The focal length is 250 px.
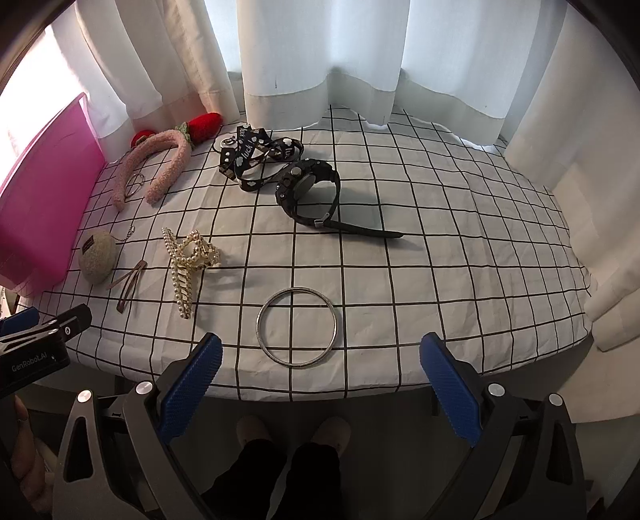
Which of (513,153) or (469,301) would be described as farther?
(513,153)

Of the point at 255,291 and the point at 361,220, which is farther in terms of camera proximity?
the point at 361,220

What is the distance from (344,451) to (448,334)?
2.723ft

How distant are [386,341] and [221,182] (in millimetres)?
270

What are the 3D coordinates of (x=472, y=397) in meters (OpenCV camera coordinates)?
(0.049, 0.040, 0.061)

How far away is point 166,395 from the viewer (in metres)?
0.062

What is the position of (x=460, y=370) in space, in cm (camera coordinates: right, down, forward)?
(5.1, 3.6, 7.6)

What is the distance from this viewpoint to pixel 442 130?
355mm

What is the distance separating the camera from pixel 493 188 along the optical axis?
0.296m

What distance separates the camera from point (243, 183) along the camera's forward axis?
0.265 metres

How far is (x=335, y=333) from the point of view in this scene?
21.0 centimetres

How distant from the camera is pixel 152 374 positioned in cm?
18.7

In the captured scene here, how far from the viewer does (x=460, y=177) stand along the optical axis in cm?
29.8

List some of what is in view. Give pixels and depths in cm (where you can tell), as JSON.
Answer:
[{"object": "black patterned lanyard", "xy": [260, 156], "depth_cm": 29.6}, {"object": "silver bangle", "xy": [297, 326]}, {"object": "black watch", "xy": [308, 188], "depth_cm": 26.2}]

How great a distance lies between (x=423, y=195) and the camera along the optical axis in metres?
0.279

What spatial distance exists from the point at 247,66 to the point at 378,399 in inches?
40.86

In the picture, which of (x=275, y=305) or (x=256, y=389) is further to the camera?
(x=275, y=305)

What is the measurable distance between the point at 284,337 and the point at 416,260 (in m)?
0.151
